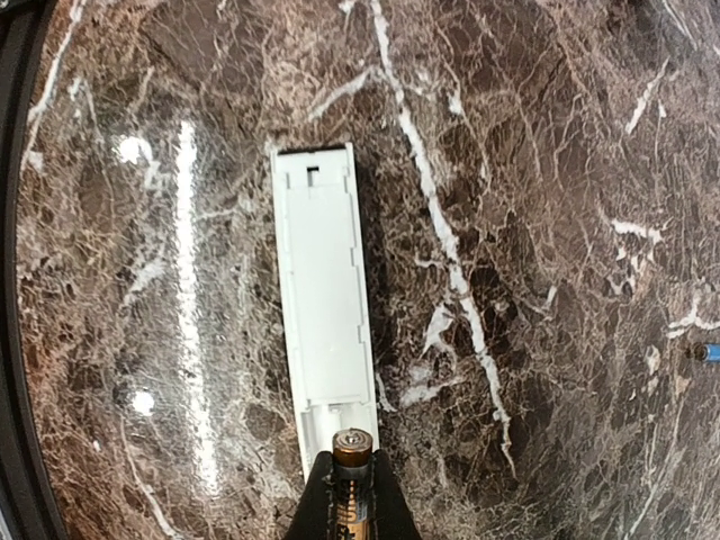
Need depth of the surface at 345,357 from the camera. Measure in meters.

0.129

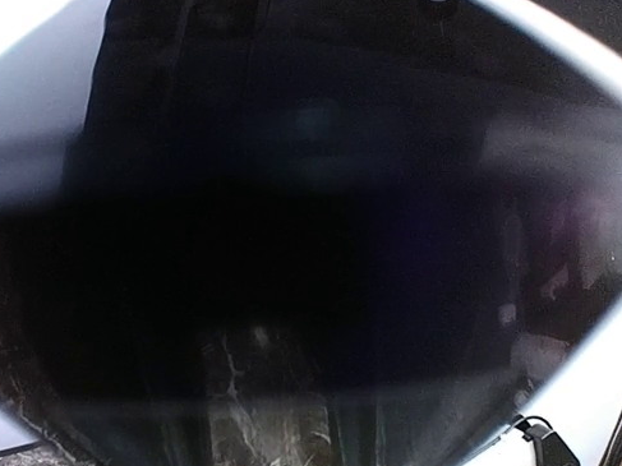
Need depth of the surface at 565,388 from the camera. Measure in meters.

0.662

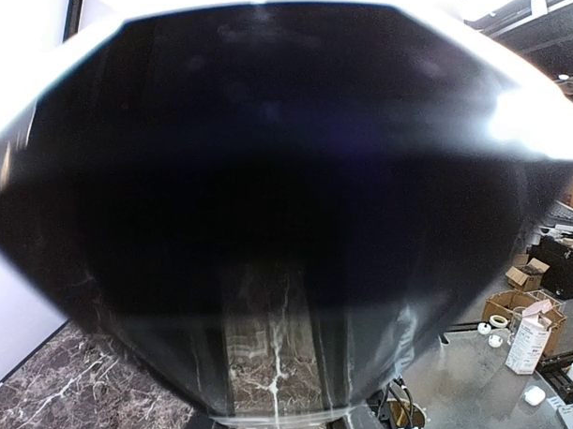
Need depth of the surface at 513,325 from the camera. Measure in meters.

0.683

